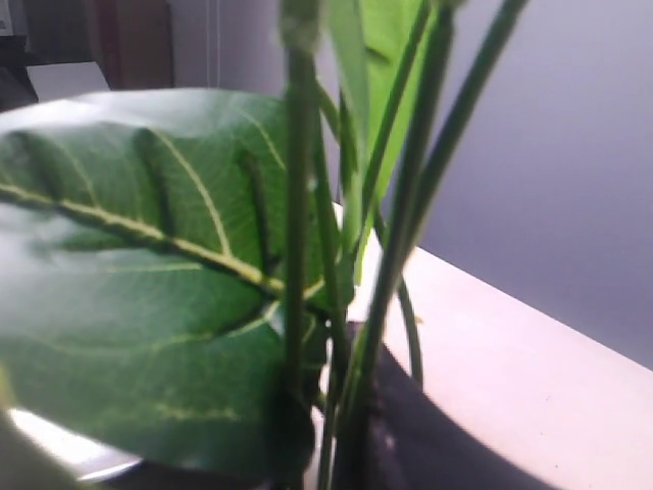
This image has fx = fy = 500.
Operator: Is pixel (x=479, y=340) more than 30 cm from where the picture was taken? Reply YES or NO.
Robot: YES
